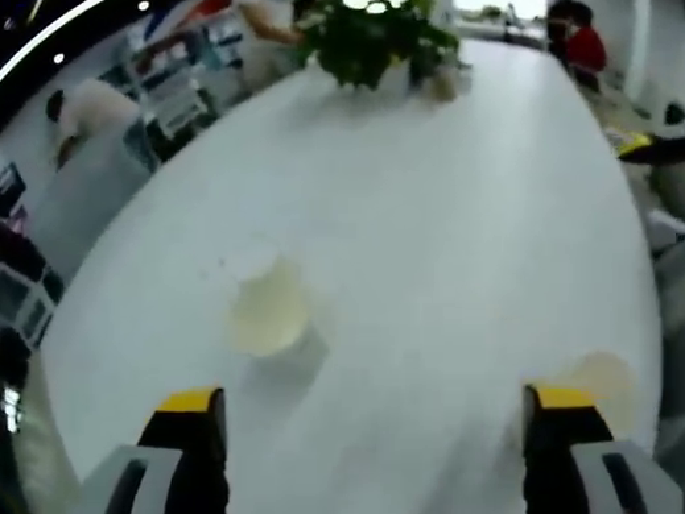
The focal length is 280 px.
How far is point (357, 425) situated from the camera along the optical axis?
21.7 centimetres

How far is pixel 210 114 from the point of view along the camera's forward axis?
7.523 ft

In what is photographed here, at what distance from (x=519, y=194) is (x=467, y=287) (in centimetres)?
18.7

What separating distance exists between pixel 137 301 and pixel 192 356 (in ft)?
0.64

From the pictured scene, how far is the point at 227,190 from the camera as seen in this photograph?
0.51 meters

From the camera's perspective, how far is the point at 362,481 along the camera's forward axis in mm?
182

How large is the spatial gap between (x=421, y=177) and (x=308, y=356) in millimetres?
301

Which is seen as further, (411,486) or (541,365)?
(541,365)

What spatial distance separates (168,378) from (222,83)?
2.44 m

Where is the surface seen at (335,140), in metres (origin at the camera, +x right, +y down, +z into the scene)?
(-0.016, -0.236, 0.535)

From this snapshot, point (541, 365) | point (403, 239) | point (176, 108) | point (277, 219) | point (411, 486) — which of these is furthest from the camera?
point (176, 108)

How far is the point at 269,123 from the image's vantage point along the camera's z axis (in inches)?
27.63

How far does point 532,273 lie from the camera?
26.3 centimetres

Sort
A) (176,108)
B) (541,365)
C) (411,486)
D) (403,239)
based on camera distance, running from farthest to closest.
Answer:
(176,108)
(403,239)
(541,365)
(411,486)

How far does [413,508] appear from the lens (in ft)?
0.52

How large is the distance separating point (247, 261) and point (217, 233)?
22.0 centimetres

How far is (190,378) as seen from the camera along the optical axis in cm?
27.9

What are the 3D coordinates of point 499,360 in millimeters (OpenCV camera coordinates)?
(145, 96, 219)

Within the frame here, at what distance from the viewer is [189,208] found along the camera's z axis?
1.694ft

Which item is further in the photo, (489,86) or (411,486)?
(489,86)

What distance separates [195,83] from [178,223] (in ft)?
7.97

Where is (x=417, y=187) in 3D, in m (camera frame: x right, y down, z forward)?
(0.108, -0.101, 0.390)

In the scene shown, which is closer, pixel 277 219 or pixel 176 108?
pixel 277 219
